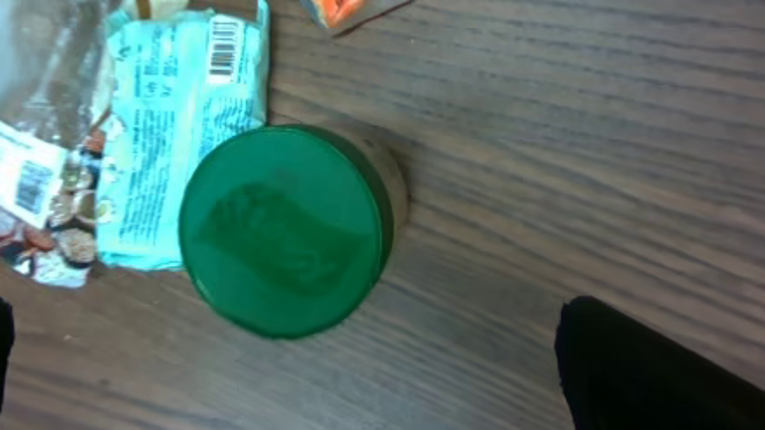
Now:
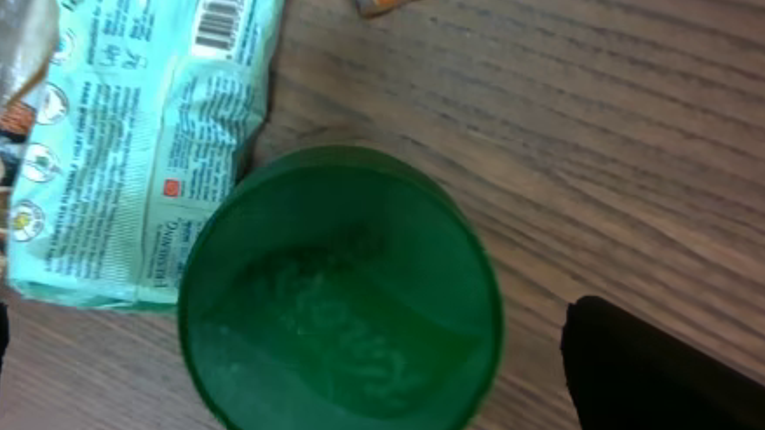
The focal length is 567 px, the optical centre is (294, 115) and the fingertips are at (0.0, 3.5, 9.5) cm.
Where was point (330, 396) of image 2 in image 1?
[277, 284]
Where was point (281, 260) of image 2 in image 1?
[237, 196]
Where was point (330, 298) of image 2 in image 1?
[271, 219]
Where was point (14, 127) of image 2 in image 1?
[95, 147]
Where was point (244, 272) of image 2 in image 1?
[216, 207]
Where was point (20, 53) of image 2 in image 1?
[95, 96]
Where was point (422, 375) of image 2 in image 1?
[333, 264]
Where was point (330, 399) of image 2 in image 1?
[278, 287]
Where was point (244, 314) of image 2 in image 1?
[219, 235]
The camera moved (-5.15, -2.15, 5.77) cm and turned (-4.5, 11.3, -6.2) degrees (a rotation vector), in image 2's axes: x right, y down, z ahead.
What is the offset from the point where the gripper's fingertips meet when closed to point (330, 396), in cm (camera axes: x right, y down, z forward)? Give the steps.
Same point in image 1: (277, 284)
Lens distortion: small
With the camera's turn undone = (277, 284) rotated by (4.5, -11.3, 6.2) degrees = (148, 232)
Parallax in x = 148 - 330 = -182 px
Pixels from centre = 148 - 294 = -146 px
Depth = (focal length * move right - pixels from centre * move ahead) / parallax = (567 * (-5.15) - (-146) * 5.77) / (-182) = (-2920.05 - (-842.42)) / (-182) = -2077.63 / (-182) = 11.4 cm
Right of the camera = (x - centre x) * depth / focal length = (330 - 294) * 11.4 / 567 = 0.7 cm
Down from the camera = (y - centre y) * depth / focal length = (396 - 115) * 11.4 / 567 = 5.6 cm
Offset = (right, down, depth) - fingertips = (0.7, 5.6, 11.4) - (0.0, 3.5, 9.5) = (0.7, 2.1, 1.9) cm
Would the fingertips close on that exact spot? no
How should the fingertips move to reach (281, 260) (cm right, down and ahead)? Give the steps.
Same point in image 1: (237, 196)
Lens distortion: small
With the camera's turn undone = (237, 196) rotated by (4.5, -11.3, 6.2) degrees = (115, 140)
Parallax in x = 115 - 281 = -166 px
Pixels from centre = 115 - 294 = -179 px
Depth = (focal length * move right - pixels from centre * move ahead) / parallax = (567 * (-5.15) - (-179) * 5.77) / (-166) = (-2920.05 - (-1032.83)) / (-166) = -1887.22 / (-166) = 11.4 cm
Right of the camera = (x - centre x) * depth / focal length = (281 - 294) * 11.4 / 567 = -0.3 cm
Down from the camera = (y - centre y) * depth / focal length = (260 - 115) * 11.4 / 567 = 2.9 cm
Offset = (right, down, depth) - fingertips = (-0.3, 2.9, 11.4) - (0.0, 3.5, 9.5) = (-0.3, -0.6, 1.9) cm
Would the fingertips close on that exact spot? no
